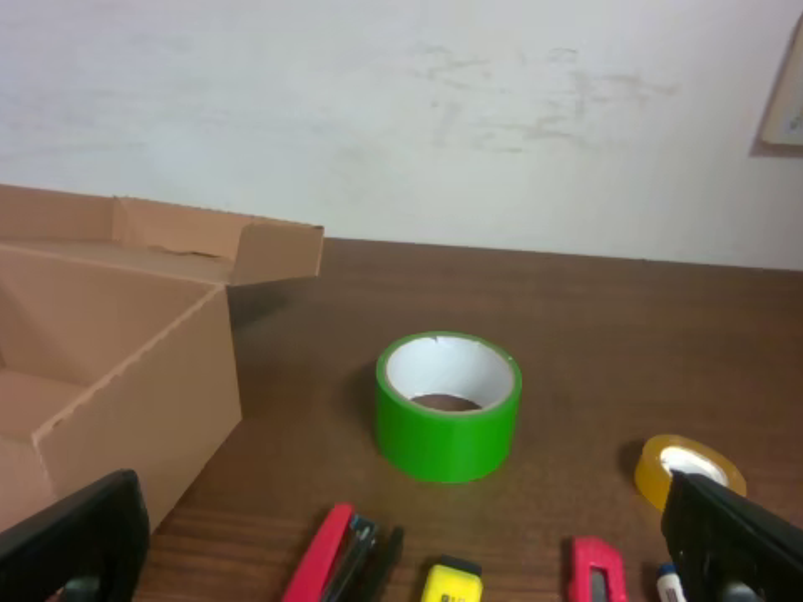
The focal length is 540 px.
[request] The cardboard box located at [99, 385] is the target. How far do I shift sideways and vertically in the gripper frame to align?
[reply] 12.8 centimeters to the left, 5.3 centimeters down.
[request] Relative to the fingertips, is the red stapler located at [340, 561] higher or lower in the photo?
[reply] Lower.
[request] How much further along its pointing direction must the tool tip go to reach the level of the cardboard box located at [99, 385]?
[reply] 11.4 centimeters.
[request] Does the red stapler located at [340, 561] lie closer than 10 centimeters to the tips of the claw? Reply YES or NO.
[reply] NO.
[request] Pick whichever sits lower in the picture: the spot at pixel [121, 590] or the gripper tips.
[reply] The spot at pixel [121, 590].
